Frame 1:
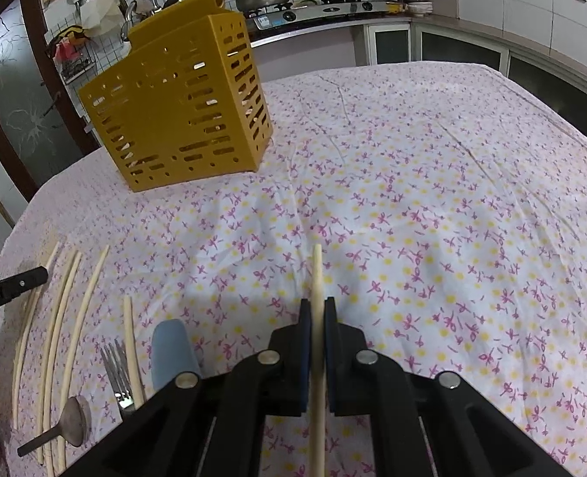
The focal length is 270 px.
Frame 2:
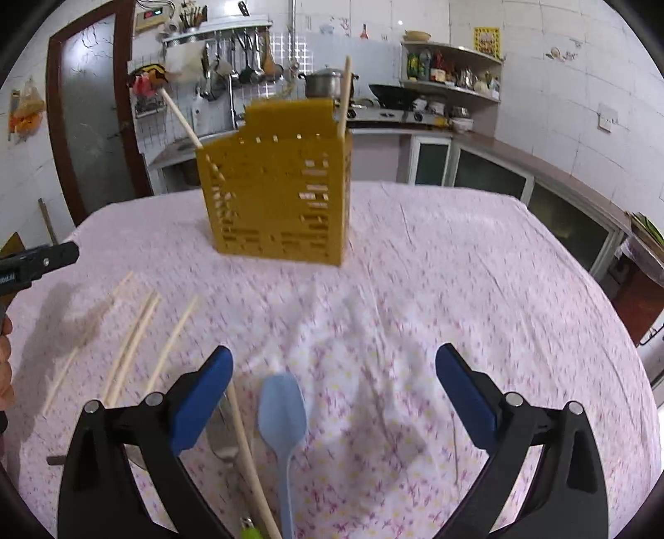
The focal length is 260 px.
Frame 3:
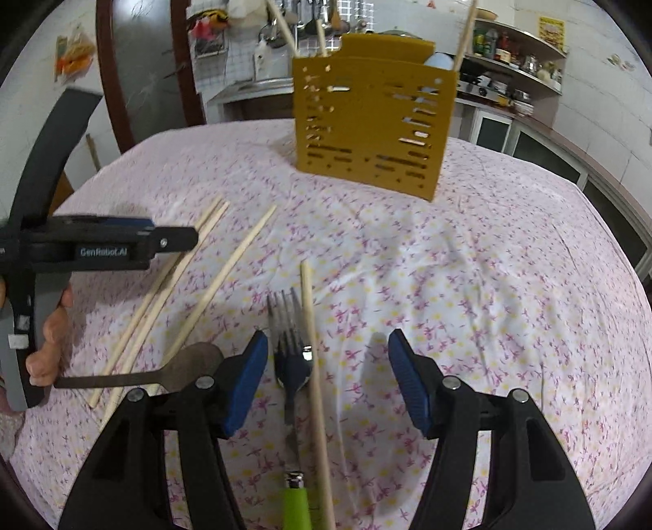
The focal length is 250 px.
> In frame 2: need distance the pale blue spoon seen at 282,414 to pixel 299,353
Roughly 53 mm in a straight line.
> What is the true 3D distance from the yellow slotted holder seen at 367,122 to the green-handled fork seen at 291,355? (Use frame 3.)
About 199 mm apart.
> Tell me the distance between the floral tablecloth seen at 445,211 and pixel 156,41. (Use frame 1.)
Straight line: 225 mm.
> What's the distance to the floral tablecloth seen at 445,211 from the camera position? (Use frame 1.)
142 mm from the camera.
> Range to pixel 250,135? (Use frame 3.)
It's roughly 354 mm from the lens.
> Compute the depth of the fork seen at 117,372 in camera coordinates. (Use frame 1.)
Estimated at 122 mm.
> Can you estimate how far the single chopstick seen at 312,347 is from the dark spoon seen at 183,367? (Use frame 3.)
I get 73 mm.
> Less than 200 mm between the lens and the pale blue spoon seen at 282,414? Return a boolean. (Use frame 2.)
true
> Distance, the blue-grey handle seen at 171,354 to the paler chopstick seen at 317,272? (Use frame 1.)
That's roughly 87 mm.
